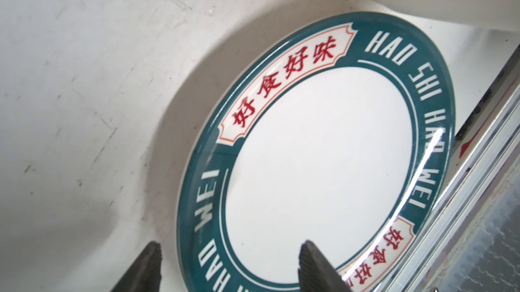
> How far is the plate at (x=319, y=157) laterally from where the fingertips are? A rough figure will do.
right: 5 centimeters
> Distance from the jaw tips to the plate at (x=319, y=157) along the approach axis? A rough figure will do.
around 5 centimeters
